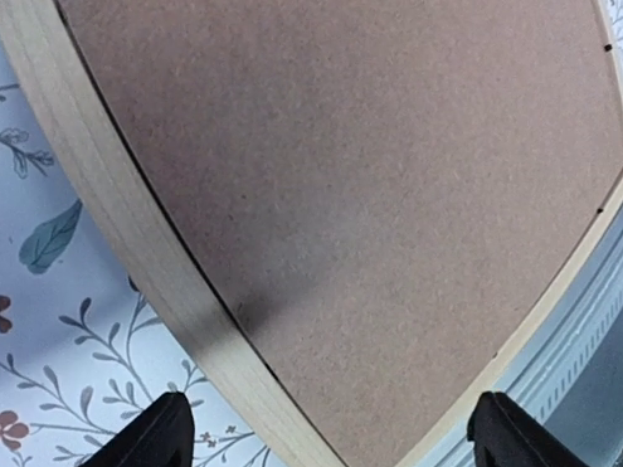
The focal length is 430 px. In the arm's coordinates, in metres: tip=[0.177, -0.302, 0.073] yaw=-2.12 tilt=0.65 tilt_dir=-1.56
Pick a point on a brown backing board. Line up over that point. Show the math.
Brown backing board: pixel (365, 100)
Spot straight below the gripper: (260, 350)
Gap right in the image: about 0.043 m
Gap up in the image: about 0.080 m
Image right, in the arm's axes = (cos(yaw), sin(yaw)) = (cos(-2.12), sin(-2.12)) = (-0.522, -0.853)
Image up, in the arm's axes = (-sin(yaw), cos(yaw)) = (0.853, -0.522)
Move = gap right * image right + gap up * image up = 0.043 * (-0.522, -0.853) + 0.080 * (0.853, -0.522) = (0.046, -0.078) m
New position = tip + move = (0.177, -0.302) + (0.046, -0.078) = (0.223, -0.380) m
Distance to move = sqrt(0.046^2 + (-0.078)^2) = 0.091 m
Lined up to begin with (within 0.02 m)? 0.091 >= 0.02, so no
